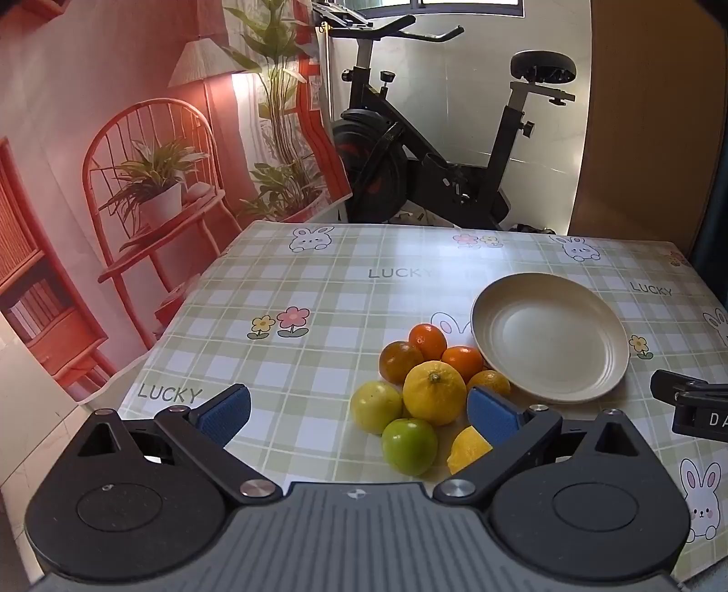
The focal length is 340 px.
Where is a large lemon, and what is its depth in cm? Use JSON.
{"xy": [434, 392], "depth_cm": 25.1}
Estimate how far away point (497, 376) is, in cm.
27.8
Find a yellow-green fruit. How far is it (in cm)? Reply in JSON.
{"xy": [376, 406], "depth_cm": 26.9}
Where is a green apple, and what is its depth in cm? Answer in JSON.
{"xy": [409, 445], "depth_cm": 24.0}
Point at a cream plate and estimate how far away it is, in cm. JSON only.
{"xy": [550, 336], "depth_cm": 34.2}
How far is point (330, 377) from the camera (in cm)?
34.2
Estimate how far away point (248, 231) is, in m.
0.612
